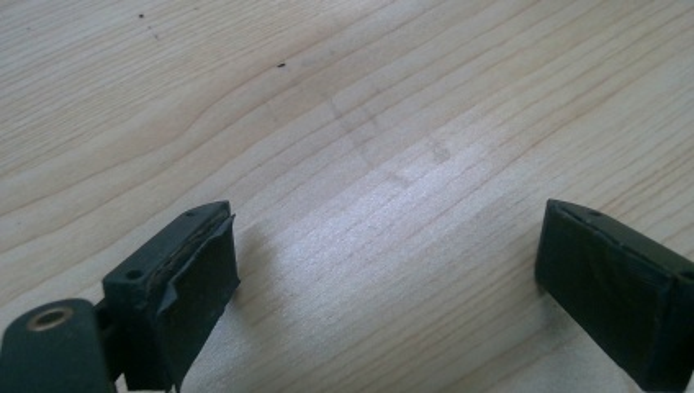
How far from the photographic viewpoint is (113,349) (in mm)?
59

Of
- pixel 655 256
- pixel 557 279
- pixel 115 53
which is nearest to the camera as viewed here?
pixel 655 256

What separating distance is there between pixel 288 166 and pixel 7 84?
0.368 ft

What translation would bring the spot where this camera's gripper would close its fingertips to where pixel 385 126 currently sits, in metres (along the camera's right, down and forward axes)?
(0.003, -0.031, 0.005)

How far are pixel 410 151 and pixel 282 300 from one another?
61 millimetres

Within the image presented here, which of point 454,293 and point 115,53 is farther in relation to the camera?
point 115,53

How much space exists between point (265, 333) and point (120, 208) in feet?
0.20

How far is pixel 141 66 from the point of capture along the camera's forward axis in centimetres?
13.0

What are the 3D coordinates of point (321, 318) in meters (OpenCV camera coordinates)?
(-0.007, 0.034, 0.101)

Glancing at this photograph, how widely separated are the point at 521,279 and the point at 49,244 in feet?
0.47

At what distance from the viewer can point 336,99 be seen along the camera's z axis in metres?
0.12

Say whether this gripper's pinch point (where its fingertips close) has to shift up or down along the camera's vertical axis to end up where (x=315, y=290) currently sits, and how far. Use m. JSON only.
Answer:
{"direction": "down", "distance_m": 0.020}

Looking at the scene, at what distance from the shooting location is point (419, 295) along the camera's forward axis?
0.332ft

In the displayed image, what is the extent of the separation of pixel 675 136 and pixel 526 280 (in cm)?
7.0

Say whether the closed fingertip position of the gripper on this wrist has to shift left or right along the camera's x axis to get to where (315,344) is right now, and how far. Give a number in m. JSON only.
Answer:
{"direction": "left", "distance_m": 0.019}

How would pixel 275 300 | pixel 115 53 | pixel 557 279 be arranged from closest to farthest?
pixel 557 279, pixel 275 300, pixel 115 53

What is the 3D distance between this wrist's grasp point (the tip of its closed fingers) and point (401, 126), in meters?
0.03

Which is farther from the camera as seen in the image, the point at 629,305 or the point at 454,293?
the point at 454,293

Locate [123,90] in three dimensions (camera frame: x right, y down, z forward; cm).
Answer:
(-8.1, -3.8, 12.7)

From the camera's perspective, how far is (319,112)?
12.1 centimetres

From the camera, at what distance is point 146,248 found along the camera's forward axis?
0.225ft

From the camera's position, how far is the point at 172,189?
0.12 meters

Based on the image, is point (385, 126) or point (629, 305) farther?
point (385, 126)

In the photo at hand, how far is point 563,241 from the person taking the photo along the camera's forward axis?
0.258ft

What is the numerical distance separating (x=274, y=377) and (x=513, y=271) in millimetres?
74

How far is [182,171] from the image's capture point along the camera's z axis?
0.12 metres

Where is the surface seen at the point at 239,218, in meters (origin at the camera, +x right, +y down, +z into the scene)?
(-0.034, 0.007, 0.111)
